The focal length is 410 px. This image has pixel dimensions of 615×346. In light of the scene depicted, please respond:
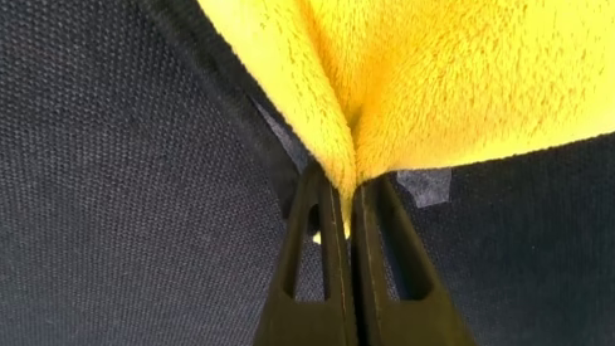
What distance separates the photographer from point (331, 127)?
96 millimetres

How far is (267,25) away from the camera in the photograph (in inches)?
3.45

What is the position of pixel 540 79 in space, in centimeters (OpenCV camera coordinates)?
(5.5, -2.2, 9.7)

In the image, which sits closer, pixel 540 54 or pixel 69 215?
pixel 540 54

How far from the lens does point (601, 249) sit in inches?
5.78

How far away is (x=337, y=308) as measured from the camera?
0.074 metres

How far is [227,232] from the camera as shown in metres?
0.143

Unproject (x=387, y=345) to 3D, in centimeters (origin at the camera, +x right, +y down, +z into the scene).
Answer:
(1.4, 3.0, 6.9)

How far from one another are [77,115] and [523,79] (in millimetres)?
121

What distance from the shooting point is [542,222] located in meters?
0.140

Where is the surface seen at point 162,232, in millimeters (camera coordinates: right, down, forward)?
(-52, 21, 143)

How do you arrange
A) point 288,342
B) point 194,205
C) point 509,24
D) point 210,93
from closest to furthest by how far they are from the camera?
point 288,342
point 509,24
point 210,93
point 194,205

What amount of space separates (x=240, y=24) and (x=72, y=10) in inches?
1.90

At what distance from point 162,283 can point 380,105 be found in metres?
0.113

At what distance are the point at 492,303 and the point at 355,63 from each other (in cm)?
12.2

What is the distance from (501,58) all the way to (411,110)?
0.023 metres

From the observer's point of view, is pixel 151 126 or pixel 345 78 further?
pixel 151 126

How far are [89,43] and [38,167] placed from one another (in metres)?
0.049

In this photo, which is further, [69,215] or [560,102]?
[69,215]

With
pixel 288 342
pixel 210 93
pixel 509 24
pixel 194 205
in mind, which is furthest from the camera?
pixel 194 205

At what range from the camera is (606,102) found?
0.100 metres

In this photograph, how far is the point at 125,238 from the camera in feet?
0.475

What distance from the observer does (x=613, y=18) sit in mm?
90
